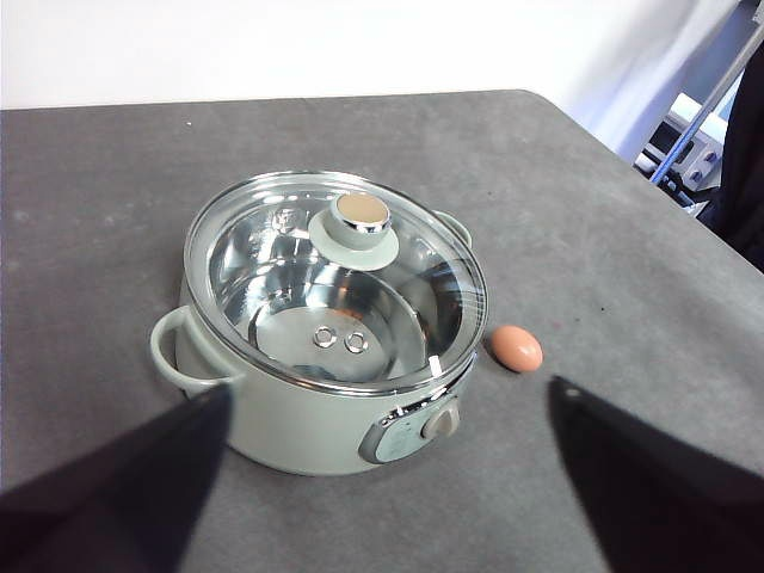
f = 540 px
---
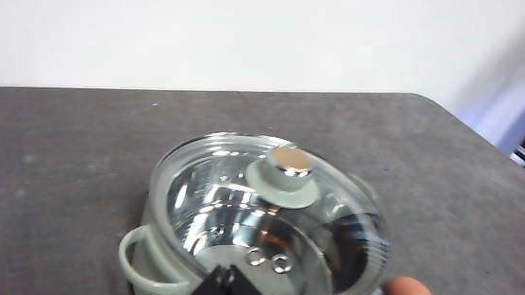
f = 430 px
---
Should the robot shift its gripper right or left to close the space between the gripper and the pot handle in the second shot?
Left.
